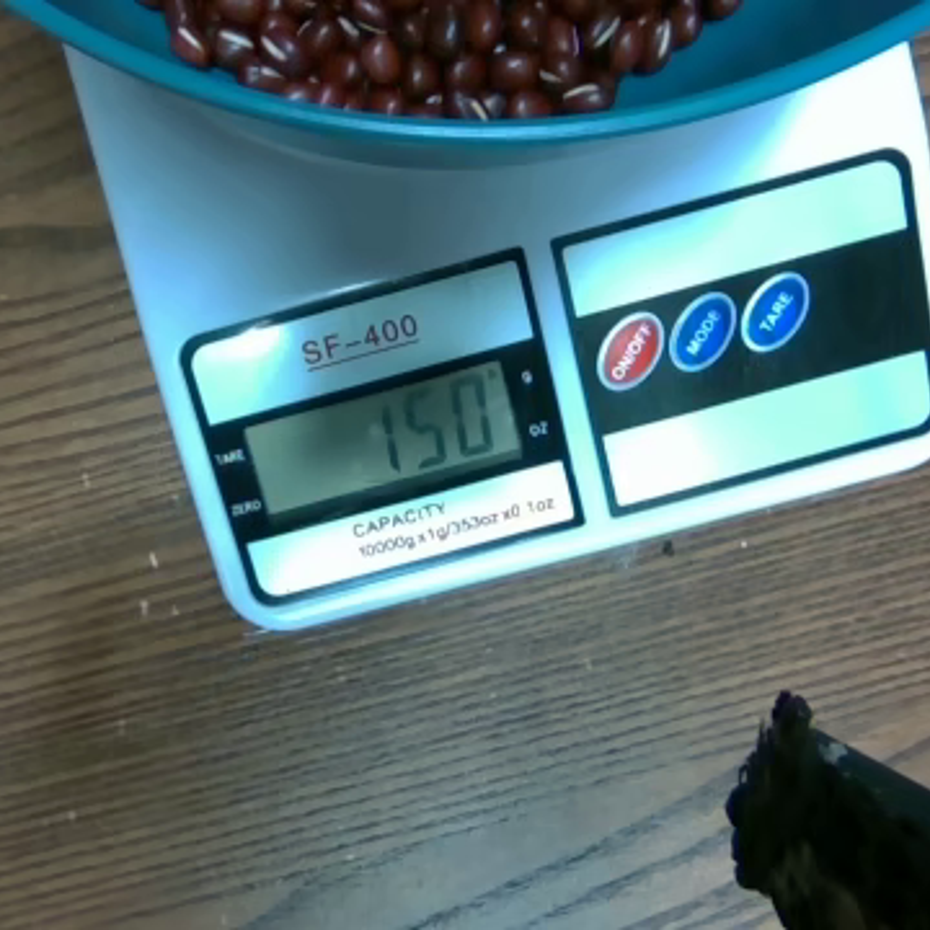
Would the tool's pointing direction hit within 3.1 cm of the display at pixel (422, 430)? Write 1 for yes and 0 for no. 1
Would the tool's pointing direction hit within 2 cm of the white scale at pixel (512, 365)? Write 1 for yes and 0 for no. 0
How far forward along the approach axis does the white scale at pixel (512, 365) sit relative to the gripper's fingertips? around 8.4 cm
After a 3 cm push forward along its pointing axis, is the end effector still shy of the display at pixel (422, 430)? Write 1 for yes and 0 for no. 1
